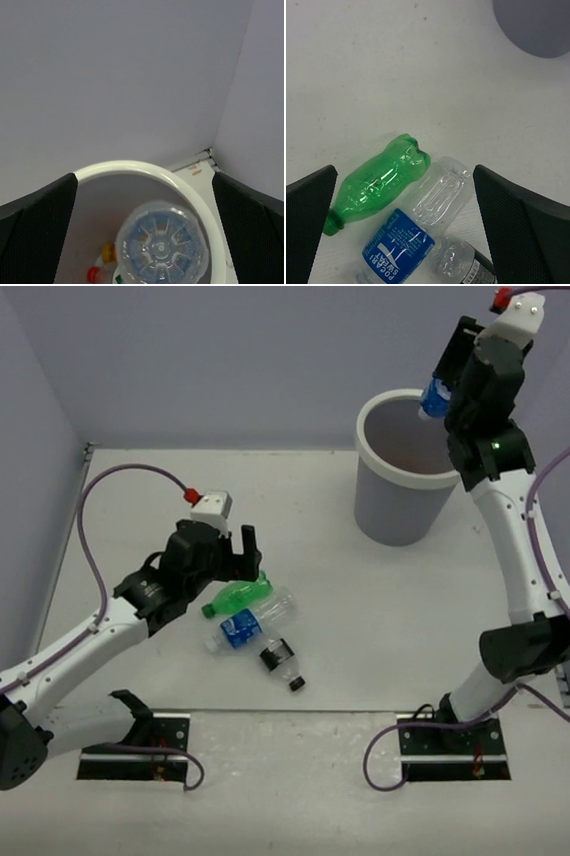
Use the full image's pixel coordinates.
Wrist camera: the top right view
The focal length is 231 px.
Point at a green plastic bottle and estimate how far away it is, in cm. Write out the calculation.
Pixel: (378, 184)
Opposite edges: (356, 169), (386, 206)
Size in pixels = √((386 - 356)² + (206 - 169)²) = 48 px
True size ≈ 5.9 cm
Distance = focal length × true size / size in pixels = 231 × 5.9 / 48 = 28.4 cm
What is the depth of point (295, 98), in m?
0.320
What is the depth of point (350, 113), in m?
0.332
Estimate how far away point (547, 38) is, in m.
0.368
